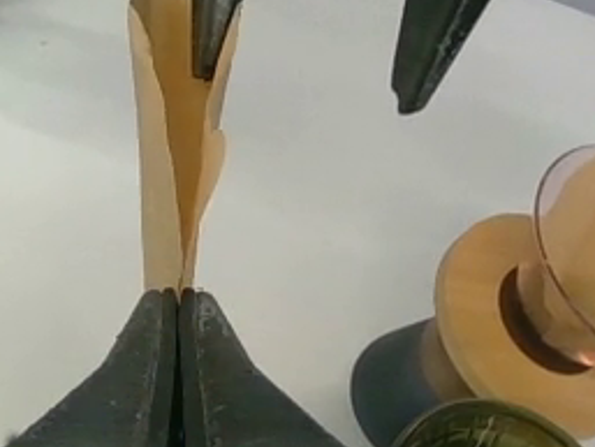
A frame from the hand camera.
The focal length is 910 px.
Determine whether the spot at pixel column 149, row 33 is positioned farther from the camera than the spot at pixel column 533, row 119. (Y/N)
N
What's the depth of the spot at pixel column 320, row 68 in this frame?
70 centimetres
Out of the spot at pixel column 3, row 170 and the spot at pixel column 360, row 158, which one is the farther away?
the spot at pixel column 360, row 158
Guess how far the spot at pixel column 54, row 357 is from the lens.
51 centimetres
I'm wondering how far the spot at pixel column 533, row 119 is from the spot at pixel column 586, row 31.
14 centimetres
